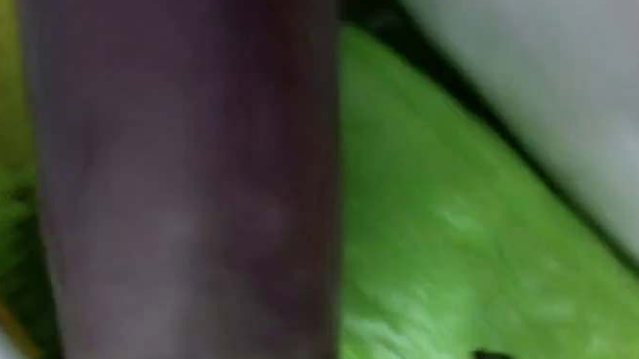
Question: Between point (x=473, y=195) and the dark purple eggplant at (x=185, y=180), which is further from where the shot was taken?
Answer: Point (x=473, y=195), by depth.

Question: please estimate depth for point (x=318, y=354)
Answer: The depth is 9.4 cm.

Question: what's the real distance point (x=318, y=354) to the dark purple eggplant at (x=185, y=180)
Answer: Just about 2.5 cm.

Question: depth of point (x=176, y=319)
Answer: The camera is 8.7 cm from point (x=176, y=319).

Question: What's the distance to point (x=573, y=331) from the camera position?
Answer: Estimated at 13.8 cm.

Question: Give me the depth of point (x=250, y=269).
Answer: Point (x=250, y=269) sits about 8.8 cm away.

